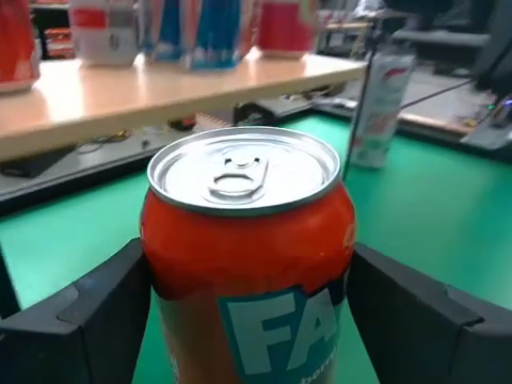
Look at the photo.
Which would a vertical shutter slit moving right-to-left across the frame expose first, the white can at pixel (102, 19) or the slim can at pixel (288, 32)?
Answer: the slim can
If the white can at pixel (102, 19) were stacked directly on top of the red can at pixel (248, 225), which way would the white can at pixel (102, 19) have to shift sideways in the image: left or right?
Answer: right
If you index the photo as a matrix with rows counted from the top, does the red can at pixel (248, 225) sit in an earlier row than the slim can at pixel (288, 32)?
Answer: no
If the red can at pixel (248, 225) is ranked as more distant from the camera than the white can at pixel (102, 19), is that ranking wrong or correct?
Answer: wrong
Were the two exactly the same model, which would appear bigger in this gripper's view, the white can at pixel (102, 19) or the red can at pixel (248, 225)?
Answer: the red can
